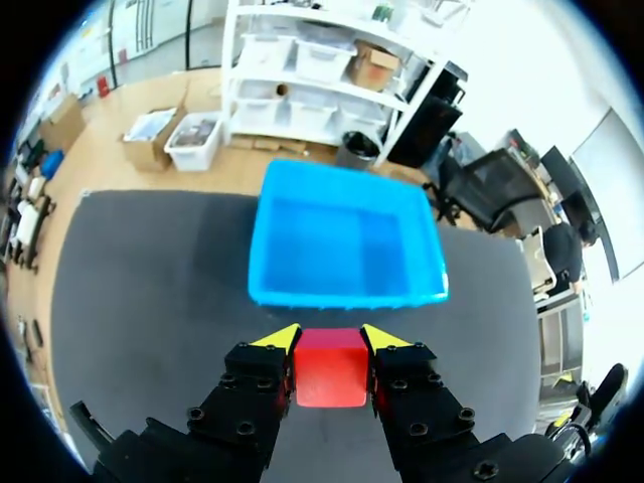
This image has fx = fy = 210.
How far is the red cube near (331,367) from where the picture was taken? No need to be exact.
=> 9 cm
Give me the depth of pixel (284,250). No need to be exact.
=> 27 cm
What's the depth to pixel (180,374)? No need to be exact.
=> 17 cm
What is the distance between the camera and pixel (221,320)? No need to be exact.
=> 21 cm
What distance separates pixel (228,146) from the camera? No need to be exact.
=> 125 cm
